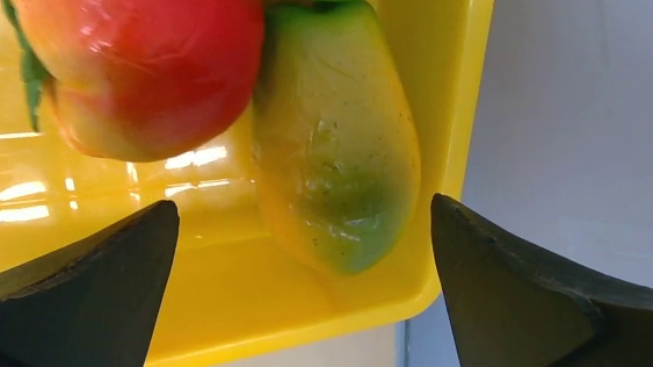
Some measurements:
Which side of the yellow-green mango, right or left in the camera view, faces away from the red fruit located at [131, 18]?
right
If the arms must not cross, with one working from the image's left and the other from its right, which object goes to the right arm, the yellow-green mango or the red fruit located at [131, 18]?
the yellow-green mango
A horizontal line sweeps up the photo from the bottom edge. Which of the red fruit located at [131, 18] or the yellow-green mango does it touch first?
the yellow-green mango
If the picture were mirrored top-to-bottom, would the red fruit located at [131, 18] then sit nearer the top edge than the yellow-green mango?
no
